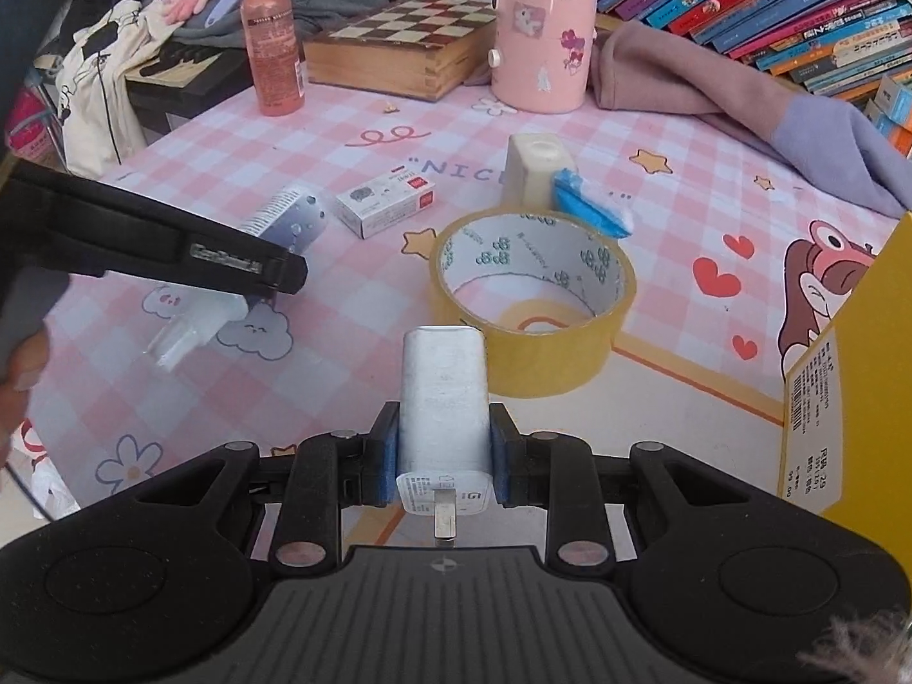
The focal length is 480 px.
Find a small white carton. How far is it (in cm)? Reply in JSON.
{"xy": [387, 204], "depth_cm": 27.1}
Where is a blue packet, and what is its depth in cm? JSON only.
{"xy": [589, 207], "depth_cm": 22.8}
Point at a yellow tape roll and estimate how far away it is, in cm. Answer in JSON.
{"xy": [531, 297], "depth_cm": 24.4}
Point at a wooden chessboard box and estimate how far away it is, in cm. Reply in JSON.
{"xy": [406, 43], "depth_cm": 37.0}
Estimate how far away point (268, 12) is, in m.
0.313
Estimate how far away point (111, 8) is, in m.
0.535
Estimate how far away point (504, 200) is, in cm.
28.0
